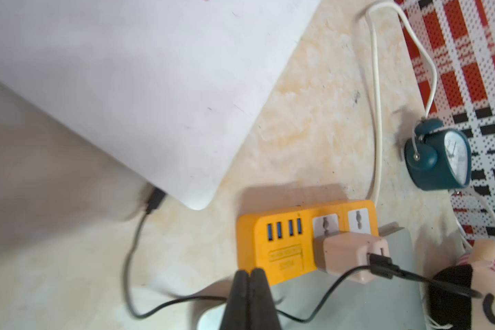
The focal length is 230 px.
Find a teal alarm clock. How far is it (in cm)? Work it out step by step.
Pixel: (437, 151)
Opposite edges: (435, 118), (439, 189)
Size in the image = √((439 - 435)² + (189 - 118)²) = 71 px
Real size ≈ 9.8 cm
Distance = focal length · real size / size in the image = 230 · 9.8 / 71 = 31.7 cm
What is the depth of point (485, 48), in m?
0.41
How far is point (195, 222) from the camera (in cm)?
18.4
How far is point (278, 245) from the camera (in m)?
0.19
